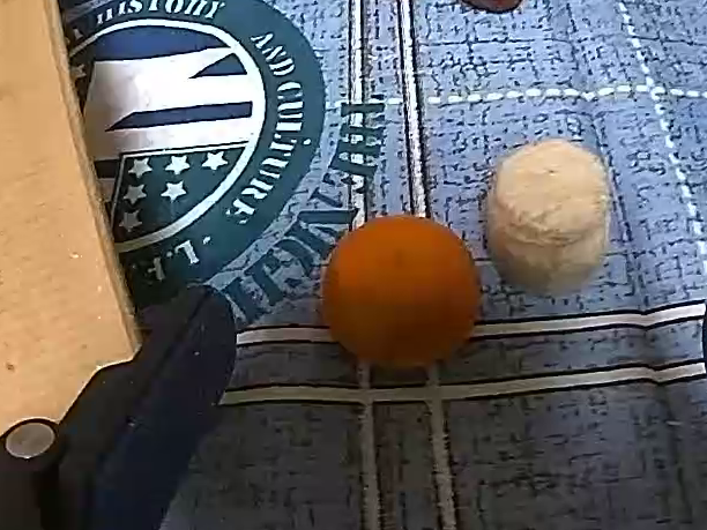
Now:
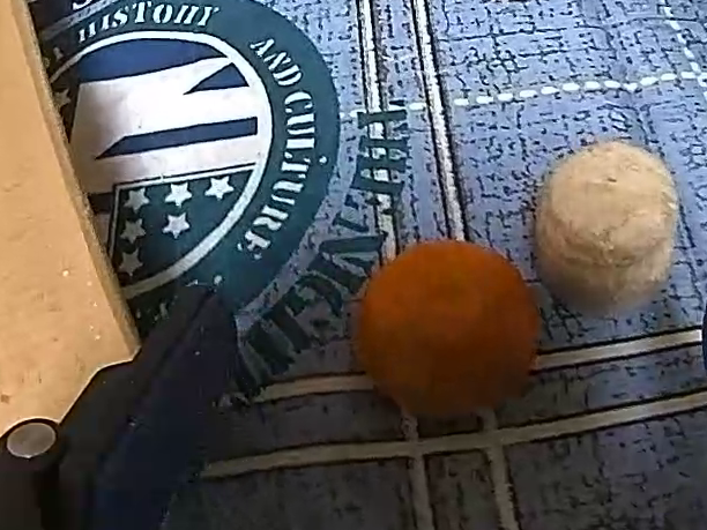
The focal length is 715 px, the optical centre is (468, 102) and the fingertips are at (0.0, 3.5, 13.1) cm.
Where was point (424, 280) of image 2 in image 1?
[385, 251]
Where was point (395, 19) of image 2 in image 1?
[382, 22]
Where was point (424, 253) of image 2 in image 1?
[386, 227]
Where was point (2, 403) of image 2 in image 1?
[8, 371]
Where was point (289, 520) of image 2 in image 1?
[249, 449]
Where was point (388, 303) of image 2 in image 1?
[352, 268]
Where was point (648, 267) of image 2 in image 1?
[581, 251]
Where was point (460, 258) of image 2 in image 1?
[417, 233]
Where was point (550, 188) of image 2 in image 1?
[498, 177]
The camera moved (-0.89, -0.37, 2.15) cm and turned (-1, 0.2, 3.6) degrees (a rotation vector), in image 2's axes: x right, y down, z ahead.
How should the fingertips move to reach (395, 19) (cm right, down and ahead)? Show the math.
Match in image 1: (382, 22)
Lens distortion: small
Corrected for the turn = (382, 22) rotated by (1, -0.2, -3.6) degrees = (374, 15)
Parallax in x = 374 − 395 = -21 px
Pixels from centre = 374 − 468 = -94 px
Depth = (focal length × move right − pixels from centre × move ahead) ÷ parallax = (715 × (-0.89) − (-94) × 2.15) ÷ (-21) = (-636.35 − (-202.1)) ÷ (-21) = -434.25 ÷ (-21) = 20.7 cm
Right of the camera = (x − centre x) × depth ÷ focal length = (395 − 468) × 20.7 ÷ 715 = -2.1 cm
Down from the camera = (y − centre y) × depth ÷ focal length = (19 − 102) × 20.7 ÷ 715 = -2.4 cm
From the fingertips = (right, down, depth) − fingertips = (-2.1, -2.4, 20.7) − (0.0, 3.5, 13.1) = (-2.1, -5.9, 7.6) cm
Is that point where the fingertips would close? no
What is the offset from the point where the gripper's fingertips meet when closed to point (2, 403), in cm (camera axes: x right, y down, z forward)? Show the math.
Match in image 1: (8, 371)
Lens distortion: too large to triangulate
Estimated depth ≈ 11.7 cm
Right of the camera ≈ -9.8 cm
Down from the camera ≈ 6.3 cm
From the fingertips = (right, down, depth) − fingertips = (-9.8, 6.3, 11.7) − (0.0, 3.5, 13.1) = (-9.8, 2.8, -1.4) cm
Is that point where the fingertips would close? no
